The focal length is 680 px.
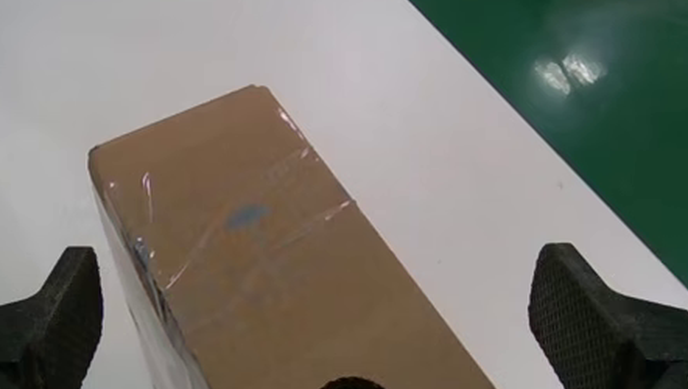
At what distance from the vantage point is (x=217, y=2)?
1.797ft

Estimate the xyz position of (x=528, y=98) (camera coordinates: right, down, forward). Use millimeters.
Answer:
(378, -197, 1466)

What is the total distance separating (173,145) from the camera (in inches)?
6.36

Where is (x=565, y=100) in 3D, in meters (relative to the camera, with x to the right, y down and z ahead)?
(0.455, -0.193, 1.473)

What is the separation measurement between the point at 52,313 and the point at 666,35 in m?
1.73

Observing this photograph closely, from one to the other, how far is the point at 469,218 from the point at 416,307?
310 mm

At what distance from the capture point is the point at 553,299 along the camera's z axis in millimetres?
145

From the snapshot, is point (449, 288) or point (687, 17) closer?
point (449, 288)

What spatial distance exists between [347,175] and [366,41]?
0.13 meters

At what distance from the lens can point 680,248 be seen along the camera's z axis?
1286 mm

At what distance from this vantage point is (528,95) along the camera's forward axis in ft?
4.82

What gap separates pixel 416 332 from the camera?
0.14m

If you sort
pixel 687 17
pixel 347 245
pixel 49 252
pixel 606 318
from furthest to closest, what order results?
pixel 687 17 → pixel 49 252 → pixel 347 245 → pixel 606 318

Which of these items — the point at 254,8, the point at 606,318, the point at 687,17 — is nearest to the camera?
the point at 606,318

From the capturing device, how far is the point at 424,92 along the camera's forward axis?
1.665 ft

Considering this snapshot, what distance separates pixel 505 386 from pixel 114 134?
0.30 meters

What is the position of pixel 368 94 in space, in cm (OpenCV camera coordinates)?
(1.6, -7.2, 50.3)

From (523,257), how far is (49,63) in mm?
366

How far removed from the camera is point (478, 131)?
490 millimetres

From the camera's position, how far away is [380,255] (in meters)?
0.15

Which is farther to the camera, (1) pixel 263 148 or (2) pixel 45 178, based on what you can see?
(2) pixel 45 178

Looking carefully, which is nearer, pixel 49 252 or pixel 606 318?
pixel 606 318

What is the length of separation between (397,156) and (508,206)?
7.9cm
